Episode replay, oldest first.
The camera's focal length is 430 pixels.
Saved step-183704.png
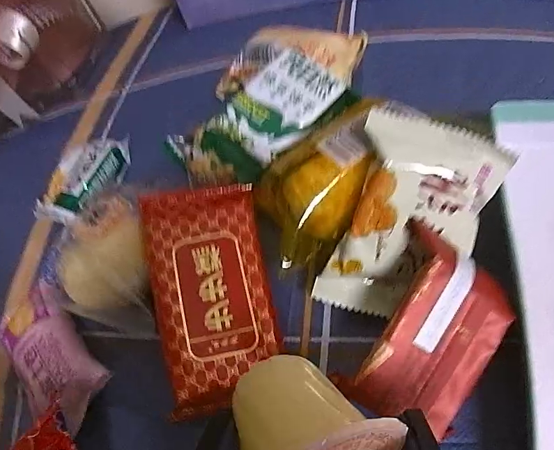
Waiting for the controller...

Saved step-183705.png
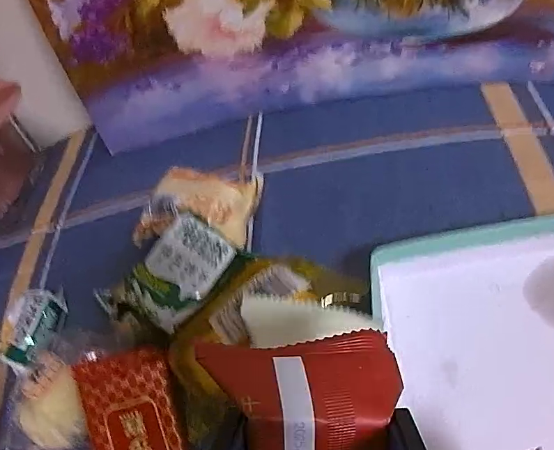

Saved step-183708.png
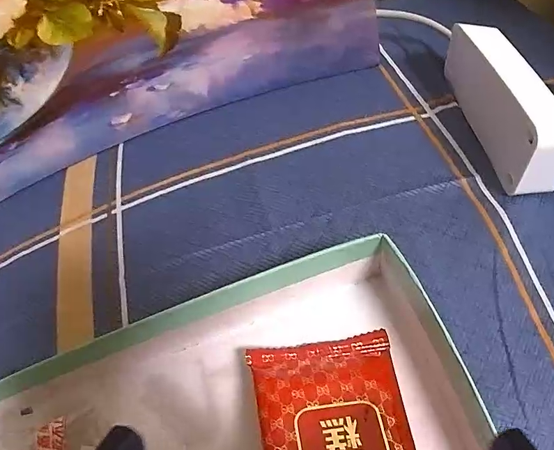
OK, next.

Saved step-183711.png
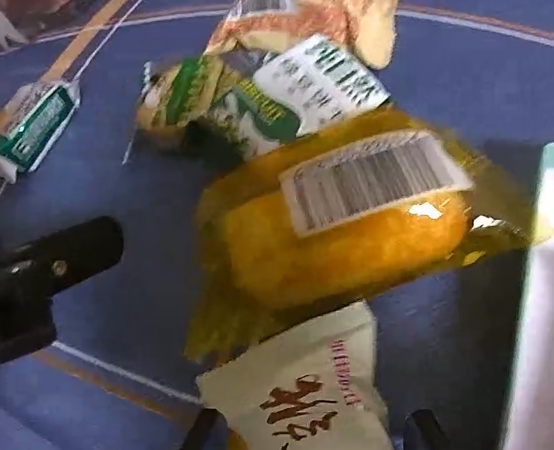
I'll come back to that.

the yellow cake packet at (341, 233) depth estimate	4 inches
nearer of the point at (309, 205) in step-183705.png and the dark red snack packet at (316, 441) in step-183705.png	The dark red snack packet at (316, 441) in step-183705.png
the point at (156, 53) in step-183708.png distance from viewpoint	10 inches
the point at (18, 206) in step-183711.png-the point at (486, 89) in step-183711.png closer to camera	The point at (486, 89) in step-183711.png
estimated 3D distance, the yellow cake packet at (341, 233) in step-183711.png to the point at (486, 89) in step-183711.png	5 inches
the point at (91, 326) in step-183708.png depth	8 inches
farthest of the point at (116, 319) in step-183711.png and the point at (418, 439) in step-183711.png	The point at (116, 319) in step-183711.png
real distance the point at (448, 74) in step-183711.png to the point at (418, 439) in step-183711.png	7 inches
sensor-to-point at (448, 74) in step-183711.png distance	7 inches
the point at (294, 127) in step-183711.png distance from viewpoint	6 inches
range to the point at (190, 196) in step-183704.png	9 inches
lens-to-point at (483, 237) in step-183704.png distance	8 inches
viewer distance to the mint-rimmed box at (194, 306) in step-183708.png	7 inches
